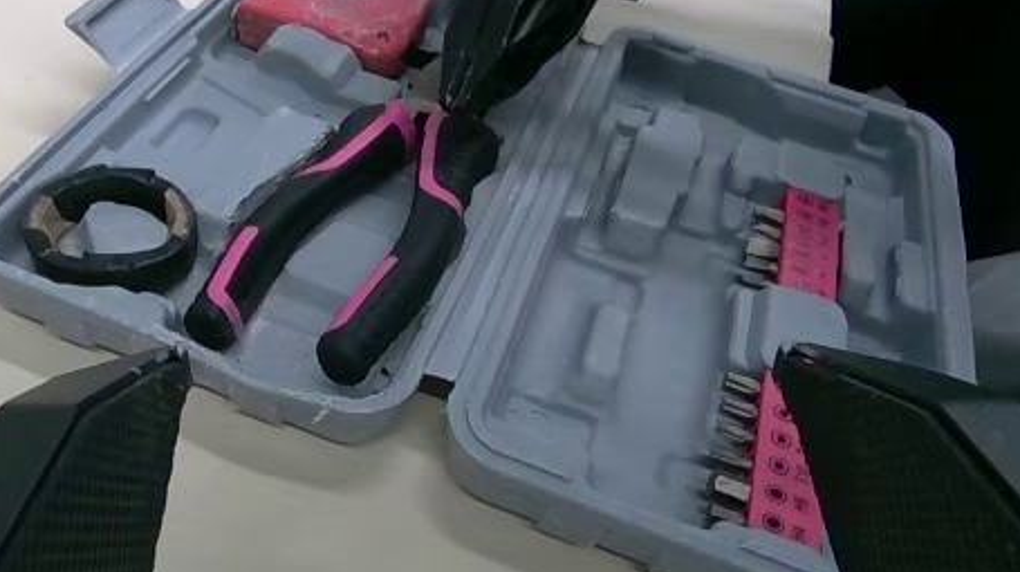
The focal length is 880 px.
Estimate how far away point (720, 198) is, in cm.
26.8
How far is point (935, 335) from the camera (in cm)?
23.0
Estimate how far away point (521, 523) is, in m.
0.199
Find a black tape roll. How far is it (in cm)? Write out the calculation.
Pixel: (142, 272)
Edges: (23, 221), (195, 233)
Size in pixels = sqrt((195 - 23)**2 + (233 - 221)**2) = 172 px
Real size ~ 4.4 cm
Depth = focal length * real size / size in pixels = 880 * 4.4 / 172 = 22.5 cm
